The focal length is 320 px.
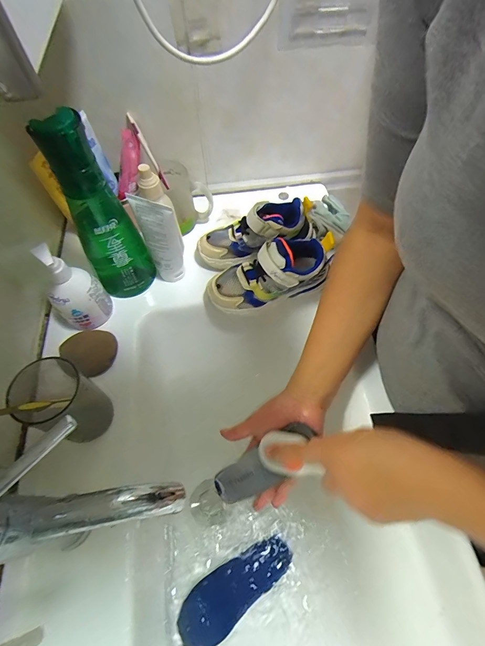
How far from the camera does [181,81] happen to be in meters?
0.46

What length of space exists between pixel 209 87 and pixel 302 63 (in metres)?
0.14

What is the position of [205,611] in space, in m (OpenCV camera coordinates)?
(-0.045, 0.352, 0.394)

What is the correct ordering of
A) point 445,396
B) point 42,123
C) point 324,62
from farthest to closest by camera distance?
point 324,62, point 42,123, point 445,396

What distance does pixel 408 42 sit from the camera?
0.637 feet

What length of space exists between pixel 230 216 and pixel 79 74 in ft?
0.93

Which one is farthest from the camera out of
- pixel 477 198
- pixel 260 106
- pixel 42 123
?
pixel 260 106

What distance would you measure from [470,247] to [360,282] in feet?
0.70

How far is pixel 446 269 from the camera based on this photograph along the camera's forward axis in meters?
0.17

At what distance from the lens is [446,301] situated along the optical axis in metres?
0.18

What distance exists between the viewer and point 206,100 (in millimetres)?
486

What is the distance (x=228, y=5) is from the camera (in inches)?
14.67

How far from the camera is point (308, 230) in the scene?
1.667 feet

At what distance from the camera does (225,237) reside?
0.51 metres

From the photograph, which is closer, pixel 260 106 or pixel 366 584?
pixel 366 584

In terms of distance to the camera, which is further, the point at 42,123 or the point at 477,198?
the point at 42,123

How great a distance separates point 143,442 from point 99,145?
428 millimetres

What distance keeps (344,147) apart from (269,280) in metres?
0.30

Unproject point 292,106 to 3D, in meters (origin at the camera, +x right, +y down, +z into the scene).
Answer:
(0.078, -0.340, 0.506)

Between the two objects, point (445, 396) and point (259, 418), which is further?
point (259, 418)

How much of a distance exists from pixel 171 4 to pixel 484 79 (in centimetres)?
39.0

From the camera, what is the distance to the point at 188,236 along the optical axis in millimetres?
560

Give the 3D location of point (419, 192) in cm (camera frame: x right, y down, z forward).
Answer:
(9.7, -7.2, 17.7)
